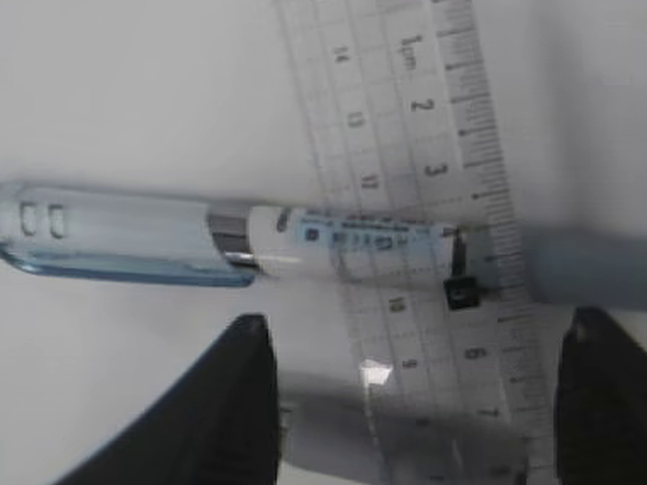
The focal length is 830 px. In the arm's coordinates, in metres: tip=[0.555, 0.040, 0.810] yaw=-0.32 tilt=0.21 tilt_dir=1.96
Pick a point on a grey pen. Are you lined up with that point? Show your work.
Grey pen: pixel (620, 270)
Spot straight below the gripper: (421, 297)
Error right in the picture: about 0.030 m
Error up in the picture: about 0.007 m
Picture right, in the arm's axes = (cos(yaw), sin(yaw)) = (cos(-0.32), sin(-0.32)) = (0.949, -0.315)
Picture up, in the arm's axes = (-sin(yaw), cos(yaw)) = (0.315, 0.949)
Move = error right * picture right + error up * picture up = 0.030 * (0.949, -0.315) + 0.007 * (0.315, 0.949) = (0.031, -0.003) m
Goal = tip + move = (0.555, 0.040) + (0.031, -0.003) = (0.586, 0.037) m
Length of the move = sqrt(0.031^2 + (-0.003)^2) = 0.031 m
Lined up (within 0.02 m)? 0.031 >= 0.02, so no
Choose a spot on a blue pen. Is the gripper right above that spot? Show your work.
Blue pen: pixel (111, 229)
Spot straight below the gripper: (421, 297)
Error right in the picture: about -0.051 m
Error up in the picture: about 0.008 m
Picture right, in the arm's axes = (cos(yaw), sin(yaw)) = (cos(-0.32), sin(-0.32)) = (0.949, -0.315)
Picture up, in the arm's axes = (-sin(yaw), cos(yaw)) = (0.315, 0.949)
Move = error right * picture right + error up * picture up = -0.051 * (0.949, -0.315) + 0.008 * (0.315, 0.949) = (-0.046, 0.024) m
Goal = tip + move = (0.555, 0.040) + (-0.046, 0.024) = (0.509, 0.064) m
Length of the move = sqrt((-0.046)^2 + 0.024^2) = 0.052 m
Lined up (within 0.02 m)? 0.052 >= 0.02, so no
